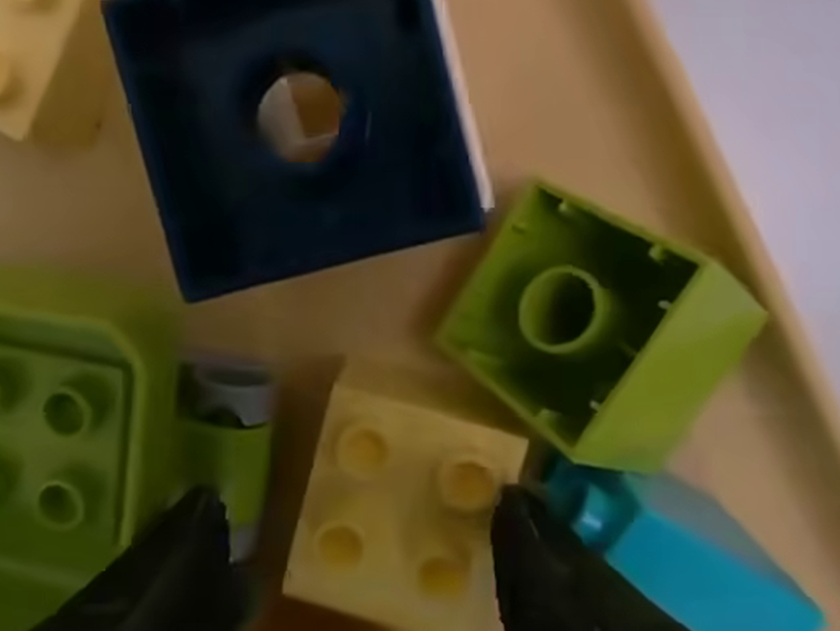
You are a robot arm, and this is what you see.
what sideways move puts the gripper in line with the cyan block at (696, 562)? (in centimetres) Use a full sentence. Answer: The sideways correction needed to align the end effector with the cyan block at (696, 562) is 4.7cm right.
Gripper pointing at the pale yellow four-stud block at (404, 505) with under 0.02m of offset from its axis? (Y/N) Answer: Y.
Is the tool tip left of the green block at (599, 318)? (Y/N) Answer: Y.
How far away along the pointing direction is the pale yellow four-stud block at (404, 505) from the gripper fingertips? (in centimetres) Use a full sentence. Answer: Counting only the direction the gripper points, the pale yellow four-stud block at (404, 505) is ahead of the jaw tips by 0.7cm.
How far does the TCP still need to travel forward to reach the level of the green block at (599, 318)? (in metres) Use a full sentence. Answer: Looking down the gripper's axis, the fingertips are behind the green block at (599, 318) by 0.009m.
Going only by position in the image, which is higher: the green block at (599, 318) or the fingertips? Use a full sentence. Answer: In the image, the green block at (599, 318) appears higher than the fingertips.
